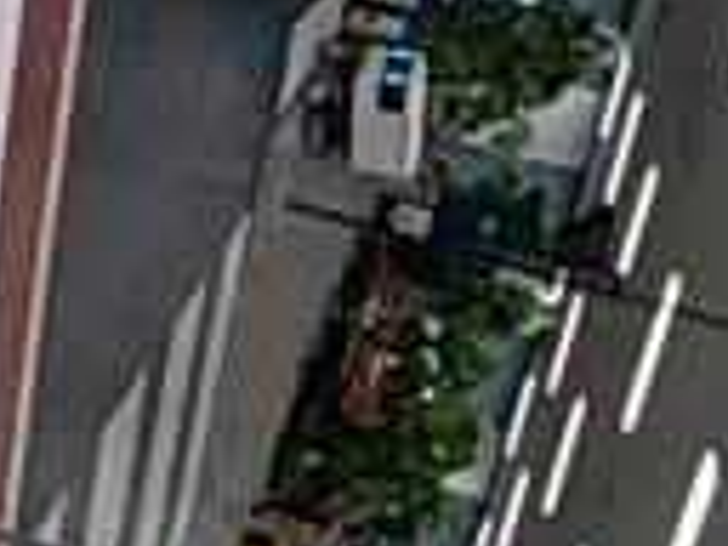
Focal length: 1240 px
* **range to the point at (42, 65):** 308.8 centimeters
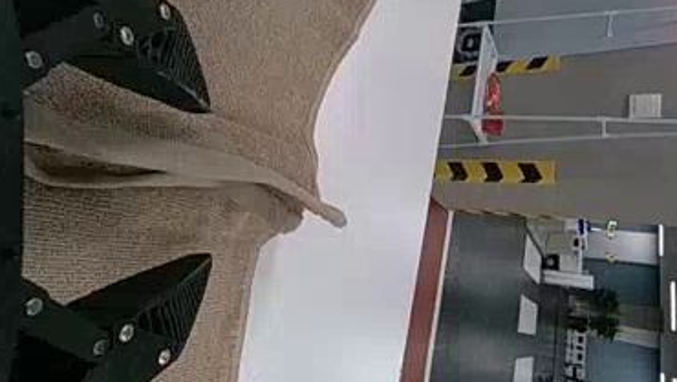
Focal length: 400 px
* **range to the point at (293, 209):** 28.6 centimeters
